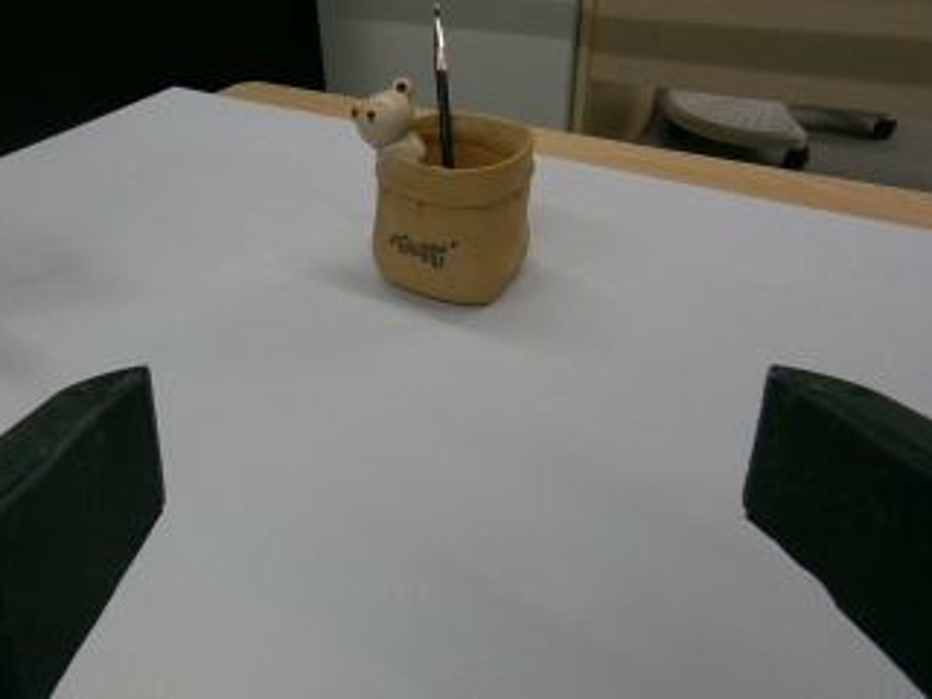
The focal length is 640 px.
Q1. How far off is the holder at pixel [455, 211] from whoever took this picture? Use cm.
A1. Roughly 29.5 centimeters.

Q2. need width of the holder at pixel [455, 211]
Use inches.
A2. The holder at pixel [455, 211]: about 2.9 inches.

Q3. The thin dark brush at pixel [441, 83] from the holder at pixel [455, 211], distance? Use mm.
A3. 83 millimeters or so.

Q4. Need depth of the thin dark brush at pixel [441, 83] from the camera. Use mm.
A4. Somewhere near 331 millimeters.

